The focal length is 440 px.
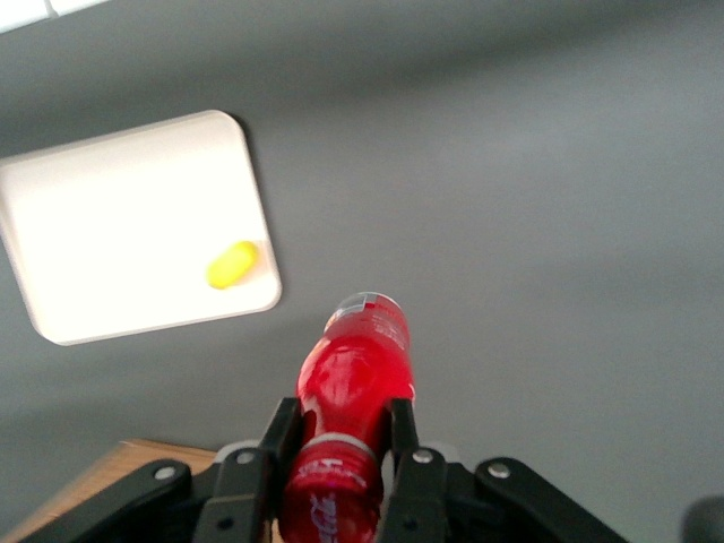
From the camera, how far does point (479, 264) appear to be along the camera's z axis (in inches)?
22.02

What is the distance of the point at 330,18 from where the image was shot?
512 mm

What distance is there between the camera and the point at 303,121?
0.54 meters

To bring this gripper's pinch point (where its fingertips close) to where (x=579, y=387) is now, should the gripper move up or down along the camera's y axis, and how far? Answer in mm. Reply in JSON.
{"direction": "down", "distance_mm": 101}

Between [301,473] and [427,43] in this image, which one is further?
[427,43]

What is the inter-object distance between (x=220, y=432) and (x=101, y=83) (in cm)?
50.0

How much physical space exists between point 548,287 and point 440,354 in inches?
6.46

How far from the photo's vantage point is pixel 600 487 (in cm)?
60.6

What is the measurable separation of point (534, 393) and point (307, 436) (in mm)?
528

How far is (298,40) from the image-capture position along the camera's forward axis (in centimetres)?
52.0

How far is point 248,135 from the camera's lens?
548 mm

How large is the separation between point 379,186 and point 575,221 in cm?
24.7

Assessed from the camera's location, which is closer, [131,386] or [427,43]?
[427,43]

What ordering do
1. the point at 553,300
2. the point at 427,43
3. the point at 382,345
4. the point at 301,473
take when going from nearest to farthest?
the point at 301,473 < the point at 382,345 < the point at 427,43 < the point at 553,300

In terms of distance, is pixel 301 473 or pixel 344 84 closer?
pixel 301 473

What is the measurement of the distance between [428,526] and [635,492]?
0.69 meters

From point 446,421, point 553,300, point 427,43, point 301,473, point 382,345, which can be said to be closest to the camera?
point 301,473

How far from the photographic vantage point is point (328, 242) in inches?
22.40

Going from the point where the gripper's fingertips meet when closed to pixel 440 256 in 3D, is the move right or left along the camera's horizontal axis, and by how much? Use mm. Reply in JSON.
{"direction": "right", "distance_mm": 104}

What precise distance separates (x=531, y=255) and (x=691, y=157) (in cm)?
21.4

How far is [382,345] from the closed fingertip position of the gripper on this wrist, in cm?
3.3

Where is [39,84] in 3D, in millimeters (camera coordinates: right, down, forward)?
(-421, -241, 554)

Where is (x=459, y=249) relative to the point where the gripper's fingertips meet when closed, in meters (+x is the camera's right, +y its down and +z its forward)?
(0.128, -0.082, 0.403)

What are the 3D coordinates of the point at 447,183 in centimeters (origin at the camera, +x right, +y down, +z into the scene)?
(10.0, -11.0, 54.2)

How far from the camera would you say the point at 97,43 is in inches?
21.17

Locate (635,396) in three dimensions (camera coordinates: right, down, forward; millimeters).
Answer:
(357, 166, 576)

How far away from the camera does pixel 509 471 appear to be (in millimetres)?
98
